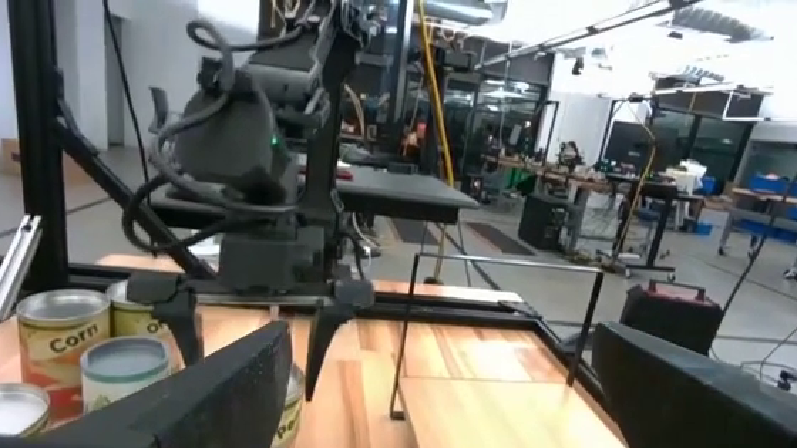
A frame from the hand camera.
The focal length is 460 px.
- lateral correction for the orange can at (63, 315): left
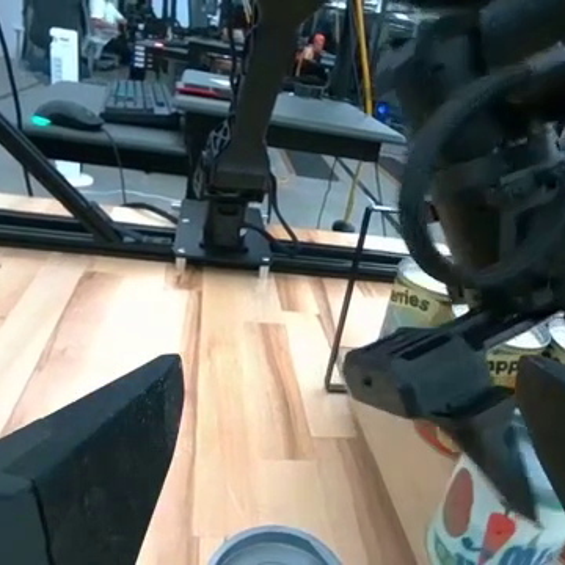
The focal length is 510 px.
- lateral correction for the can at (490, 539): right
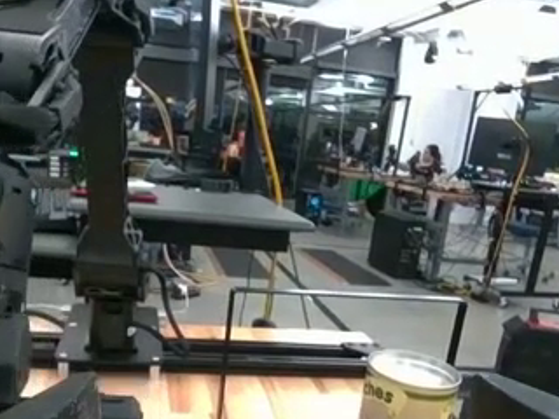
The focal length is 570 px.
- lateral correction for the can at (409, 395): right
